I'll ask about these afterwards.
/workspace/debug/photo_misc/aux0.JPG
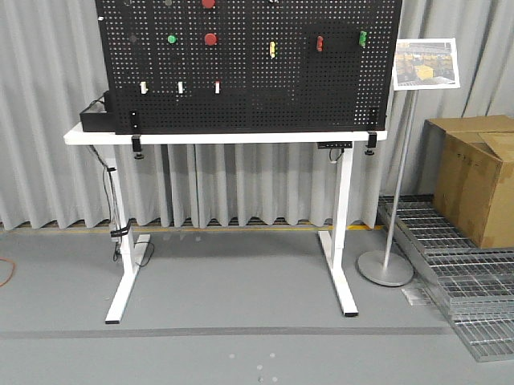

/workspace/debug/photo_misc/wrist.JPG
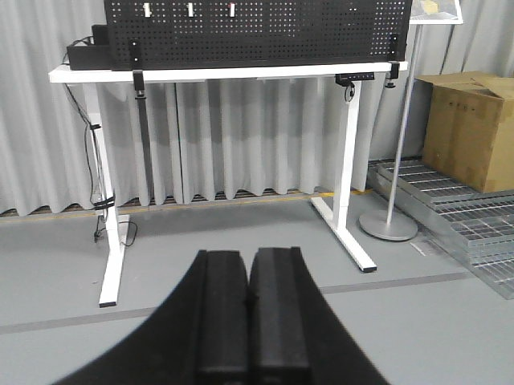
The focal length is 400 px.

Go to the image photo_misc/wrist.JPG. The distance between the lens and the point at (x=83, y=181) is 2.04 metres.
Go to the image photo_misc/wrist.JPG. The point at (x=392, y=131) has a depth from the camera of 2.44 metres.
